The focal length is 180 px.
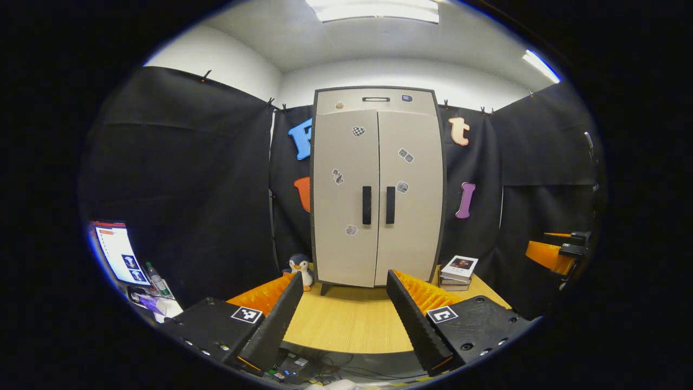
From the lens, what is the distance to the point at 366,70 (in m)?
1.34

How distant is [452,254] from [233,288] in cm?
157.9

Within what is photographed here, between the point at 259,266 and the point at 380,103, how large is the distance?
1.39 m

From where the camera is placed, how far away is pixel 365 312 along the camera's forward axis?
0.57 m

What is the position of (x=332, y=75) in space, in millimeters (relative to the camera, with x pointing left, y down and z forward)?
(146, -1466, 1399)

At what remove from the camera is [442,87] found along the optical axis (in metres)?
1.12

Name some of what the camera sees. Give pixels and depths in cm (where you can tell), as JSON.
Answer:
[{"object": "lit monitor", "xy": [118, 253]}, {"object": "toy penguin", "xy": [298, 266], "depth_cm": 79.2}, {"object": "shoe cabinet", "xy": [378, 186], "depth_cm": 56.0}, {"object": "light wooden table", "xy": [347, 325], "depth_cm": 48.2}]

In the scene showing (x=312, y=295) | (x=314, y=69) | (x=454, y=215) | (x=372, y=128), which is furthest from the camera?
(x=314, y=69)

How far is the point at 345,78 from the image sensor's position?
54.31 inches

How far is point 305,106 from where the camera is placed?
1201mm

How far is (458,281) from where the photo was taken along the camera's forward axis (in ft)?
2.00

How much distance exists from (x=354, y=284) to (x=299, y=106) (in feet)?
4.79

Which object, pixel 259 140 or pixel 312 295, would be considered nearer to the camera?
pixel 312 295

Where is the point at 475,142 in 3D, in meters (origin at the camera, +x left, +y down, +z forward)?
(-0.984, -0.471, 0.978)

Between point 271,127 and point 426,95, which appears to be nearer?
point 426,95

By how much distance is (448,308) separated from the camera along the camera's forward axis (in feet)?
0.21

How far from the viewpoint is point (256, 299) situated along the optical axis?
87 millimetres

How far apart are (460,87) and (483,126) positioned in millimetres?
608
